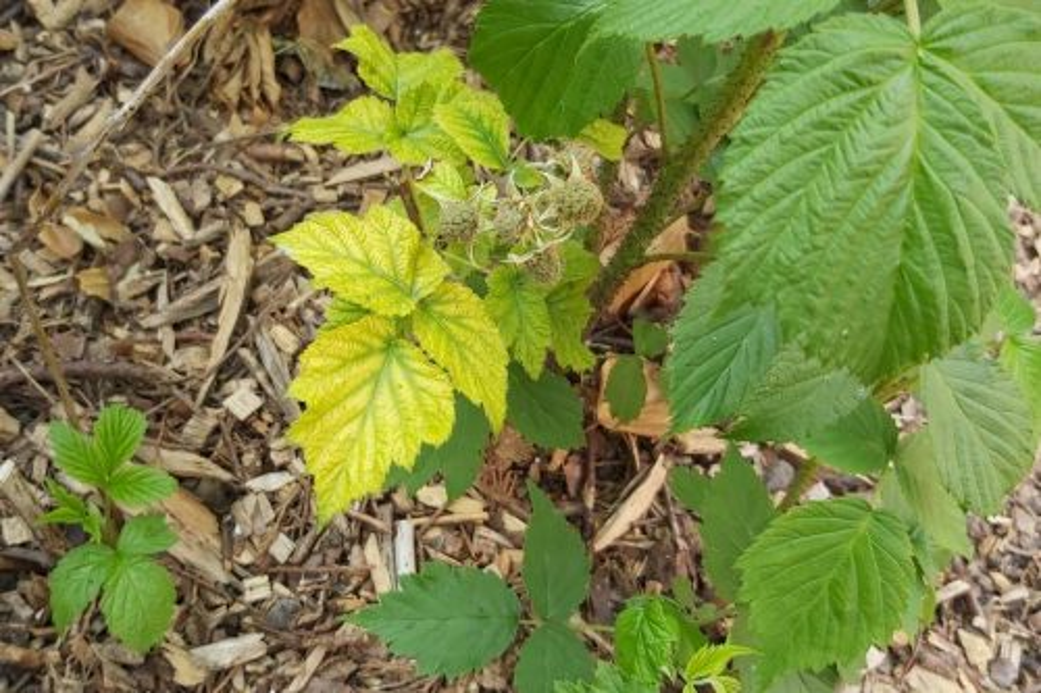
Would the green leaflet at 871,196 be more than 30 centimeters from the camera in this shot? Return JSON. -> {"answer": true}
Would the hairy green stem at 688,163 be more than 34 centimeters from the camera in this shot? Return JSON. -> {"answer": true}
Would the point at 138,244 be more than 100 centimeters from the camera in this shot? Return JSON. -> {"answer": false}
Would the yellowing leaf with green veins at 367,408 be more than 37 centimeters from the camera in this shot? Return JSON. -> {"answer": true}
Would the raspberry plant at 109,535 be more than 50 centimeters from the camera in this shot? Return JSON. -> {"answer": true}
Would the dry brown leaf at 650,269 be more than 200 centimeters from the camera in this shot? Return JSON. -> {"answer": false}
